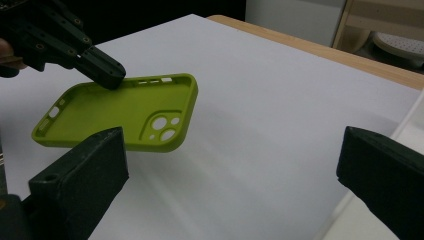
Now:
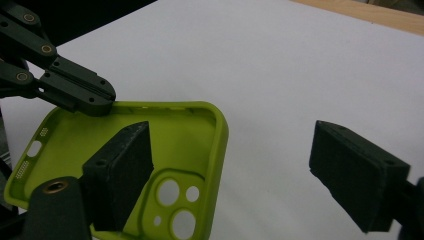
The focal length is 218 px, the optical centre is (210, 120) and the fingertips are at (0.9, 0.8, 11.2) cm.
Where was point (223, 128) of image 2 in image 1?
[194, 86]
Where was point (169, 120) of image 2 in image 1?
[160, 87]
